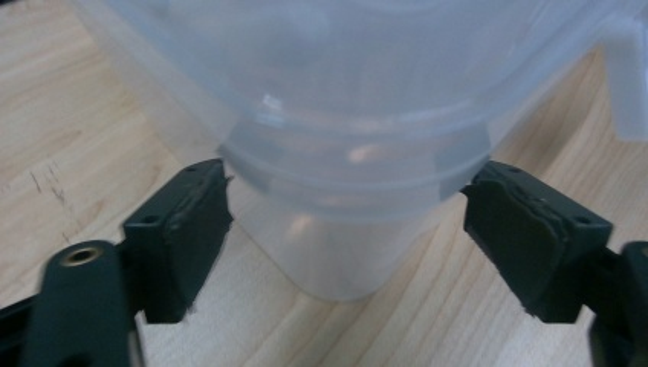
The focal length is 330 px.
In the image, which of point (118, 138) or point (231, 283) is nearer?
point (231, 283)

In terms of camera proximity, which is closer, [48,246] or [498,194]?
[498,194]

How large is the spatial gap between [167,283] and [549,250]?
0.274 feet

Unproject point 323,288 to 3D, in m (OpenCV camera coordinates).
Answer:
(0.000, 0.045, 0.144)

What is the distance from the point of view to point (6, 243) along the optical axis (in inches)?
6.25

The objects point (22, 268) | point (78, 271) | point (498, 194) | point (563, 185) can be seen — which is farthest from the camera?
point (563, 185)

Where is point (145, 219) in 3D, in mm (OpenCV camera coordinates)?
(-38, 8, 71)

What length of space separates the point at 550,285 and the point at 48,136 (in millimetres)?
253

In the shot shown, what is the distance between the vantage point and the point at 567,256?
69 millimetres

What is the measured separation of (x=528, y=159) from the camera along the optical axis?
0.607 feet

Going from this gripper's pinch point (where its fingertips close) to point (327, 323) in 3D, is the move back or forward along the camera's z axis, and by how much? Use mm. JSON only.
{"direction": "forward", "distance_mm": 26}

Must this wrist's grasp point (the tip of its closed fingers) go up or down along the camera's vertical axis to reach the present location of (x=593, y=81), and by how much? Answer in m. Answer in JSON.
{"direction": "up", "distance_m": 0.070}

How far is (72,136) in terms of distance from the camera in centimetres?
19.7

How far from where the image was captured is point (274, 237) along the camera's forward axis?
0.510ft

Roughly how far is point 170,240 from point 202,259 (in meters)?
0.016

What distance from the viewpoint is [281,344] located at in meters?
0.134

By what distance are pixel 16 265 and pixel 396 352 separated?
176mm

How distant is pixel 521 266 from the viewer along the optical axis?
0.081m

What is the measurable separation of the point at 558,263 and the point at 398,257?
0.084 metres

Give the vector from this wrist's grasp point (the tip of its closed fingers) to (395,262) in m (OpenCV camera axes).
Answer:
(0.022, 0.033, 0.038)

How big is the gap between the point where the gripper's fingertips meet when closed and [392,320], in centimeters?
6.4

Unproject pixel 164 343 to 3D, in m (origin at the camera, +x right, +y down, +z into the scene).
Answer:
(-0.065, 0.065, 0.134)

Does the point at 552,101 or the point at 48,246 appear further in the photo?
the point at 552,101

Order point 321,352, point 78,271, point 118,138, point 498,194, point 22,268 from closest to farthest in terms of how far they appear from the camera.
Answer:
point 78,271 < point 498,194 < point 321,352 < point 22,268 < point 118,138

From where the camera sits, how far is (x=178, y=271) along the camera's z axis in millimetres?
72

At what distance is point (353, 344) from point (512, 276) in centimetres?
7.4

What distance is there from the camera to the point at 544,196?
0.264 feet
